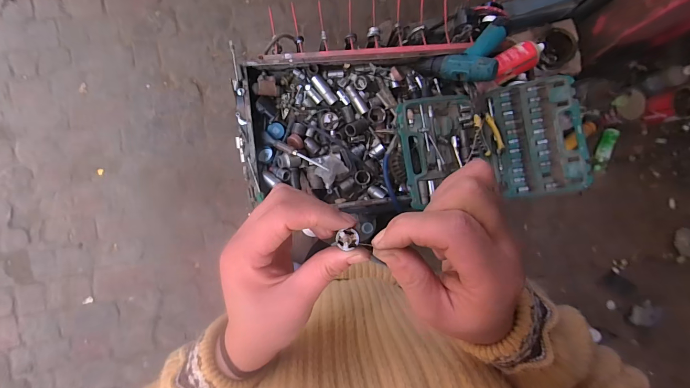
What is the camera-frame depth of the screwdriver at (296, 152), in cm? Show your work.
Edge pixels: (262, 134), (328, 171)
True size across the line of sight ≈ 16.7 cm
Apparent size = sqrt((328 - 262)^2 + (171 - 134)^2) = 76 px
Focal length ≈ 330 px
Depth = focal length * true size / apparent size = 330 * 16.7 / 76 = 72.5 cm
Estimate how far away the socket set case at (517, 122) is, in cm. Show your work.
Edge pixels: (403, 158), (583, 130)
True size across the line of sight ≈ 39.9 cm
Apparent size = sqrt((583 - 403)^2 + (158 - 130)^2) = 182 px
Depth = focal length * true size / apparent size = 330 * 39.9 / 182 = 72.3 cm
